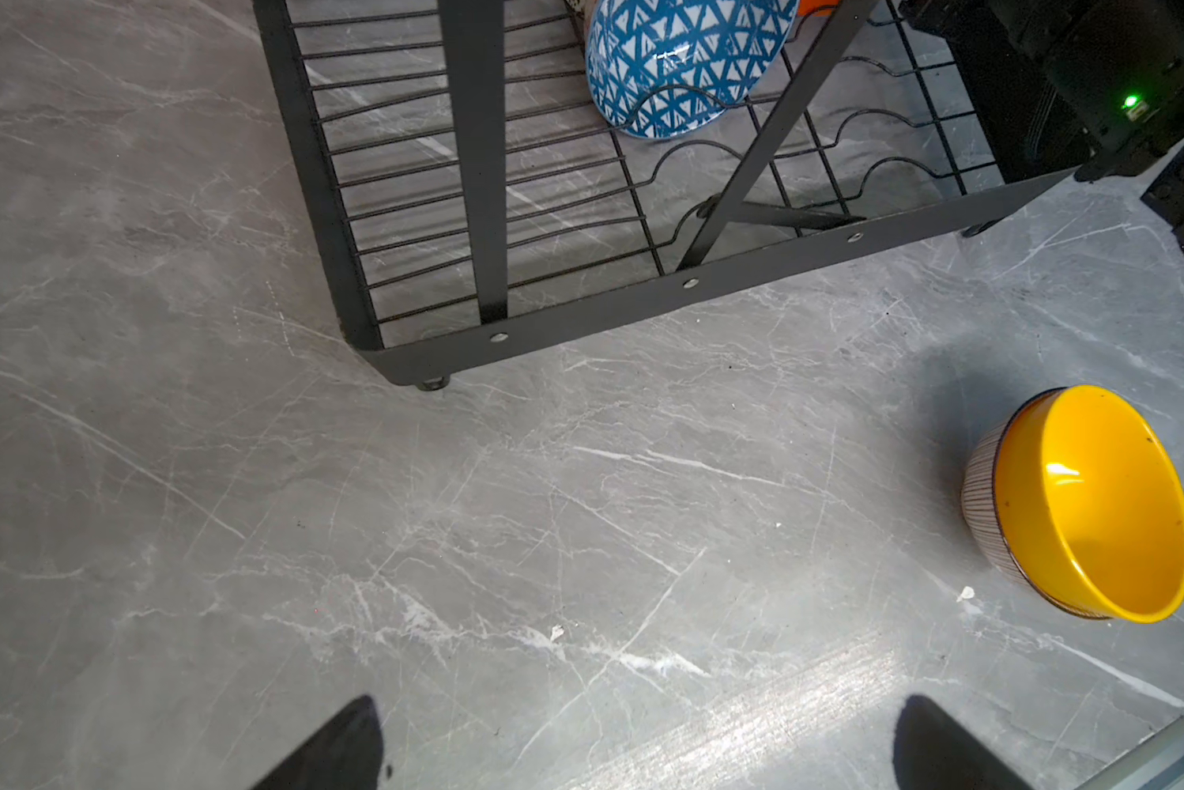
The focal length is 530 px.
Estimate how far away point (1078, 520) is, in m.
0.308
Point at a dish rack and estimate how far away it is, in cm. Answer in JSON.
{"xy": [489, 251], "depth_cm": 17.5}
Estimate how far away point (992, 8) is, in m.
0.262
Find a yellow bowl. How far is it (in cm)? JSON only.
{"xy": [1090, 504], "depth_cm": 30.6}
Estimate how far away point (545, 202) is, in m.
0.314
